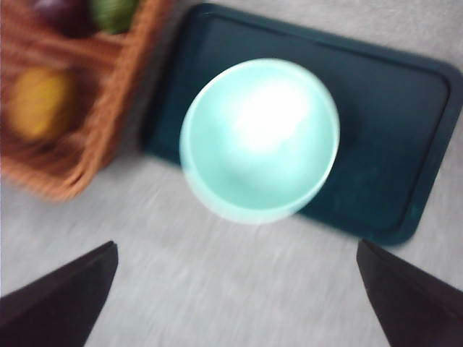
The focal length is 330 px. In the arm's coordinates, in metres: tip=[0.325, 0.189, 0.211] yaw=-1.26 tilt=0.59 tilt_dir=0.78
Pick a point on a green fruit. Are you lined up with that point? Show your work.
Green fruit: at (111, 14)
Spot straight below the gripper: (293, 234)
Error right in the picture ≈ -0.153 m
Error up in the picture ≈ 0.193 m
Picture right, in the arm's axes = (cos(yaw), sin(yaw)) = (cos(-1.26), sin(-1.26)) = (0.306, -0.952)
Picture up, in the arm's axes = (-sin(yaw), cos(yaw)) = (0.952, 0.306)
Move = error right × picture right + error up × picture up = -0.153 × (0.306, -0.952) + 0.193 × (0.952, 0.306) = (0.137, 0.205) m
Goal = tip + move = (0.325, 0.189) + (0.137, 0.205) = (0.462, 0.394) m
Distance to move = √(0.137² + 0.205²) = 0.247 m
Lined up (within 0.02 m)? 0.247 ≥ 0.02, so no
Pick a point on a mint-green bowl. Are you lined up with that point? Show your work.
Mint-green bowl: at (259, 136)
Spot straight below the gripper: (293, 234)
Error right in the picture ≈ -0.029 m
Error up in the picture ≈ 0.089 m
Picture right, in the arm's axes = (cos(yaw), sin(yaw)) = (cos(-1.26), sin(-1.26)) = (0.306, -0.952)
Picture up, in the arm's axes = (-sin(yaw), cos(yaw)) = (0.952, 0.306)
Move = error right × picture right + error up × picture up = -0.029 × (0.306, -0.952) + 0.089 × (0.952, 0.306) = (0.076, 0.055) m
Goal = tip + move = (0.325, 0.189) + (0.076, 0.055) = (0.401, 0.244) m
Distance to move = √(0.076² + 0.055²) = 0.094 m
Lined up (within 0.02 m)? 0.094 ≥ 0.02, so no
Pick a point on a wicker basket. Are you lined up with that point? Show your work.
Wicker basket: at (56, 170)
Spot straight below the gripper: (293, 234)
Error right in the picture ≈ -0.207 m
Error up in the picture ≈ 0.054 m
Picture right, in the arm's axes = (cos(yaw), sin(yaw)) = (cos(-1.26), sin(-1.26)) = (0.306, -0.952)
Picture up, in the arm's axes = (-sin(yaw), cos(yaw)) = (0.952, 0.306)
Move = error right × picture right + error up × picture up = -0.207 × (0.306, -0.952) + 0.054 × (0.952, 0.306) = (-0.012, 0.214) m
Goal = tip + move = (0.325, 0.189) + (-0.012, 0.214) = (0.313, 0.403) m
Distance to move = √((-0.012)² + 0.214²) = 0.214 m
Lined up (within 0.02 m)? 0.214 ≥ 0.02, so no
